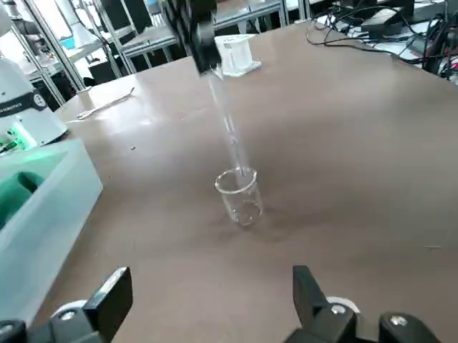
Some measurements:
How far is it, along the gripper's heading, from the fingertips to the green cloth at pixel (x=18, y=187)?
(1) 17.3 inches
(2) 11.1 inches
(2) 11.1 inches
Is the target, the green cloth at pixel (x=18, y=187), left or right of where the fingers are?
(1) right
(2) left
(2) left
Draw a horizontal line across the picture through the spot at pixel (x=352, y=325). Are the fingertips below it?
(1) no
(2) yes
(1) no
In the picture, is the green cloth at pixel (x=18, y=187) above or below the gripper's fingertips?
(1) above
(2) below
(1) above
